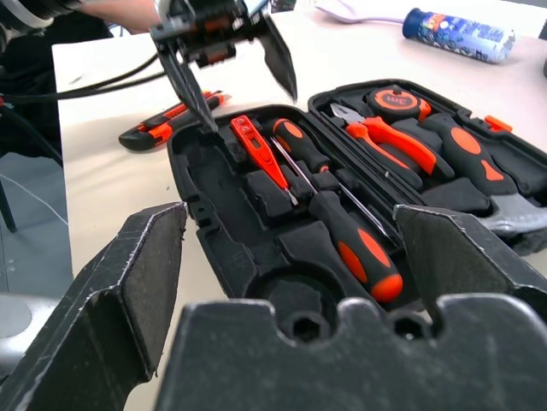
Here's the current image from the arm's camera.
Is it point (182, 47) or point (522, 336) that's farther from the camera? Point (182, 47)
What's the distance to point (473, 292) from the camera position (mm)? 65 millimeters
Judge whether point (273, 183) lies more than 120 millimeters away from the camera. Reply YES or NO. YES
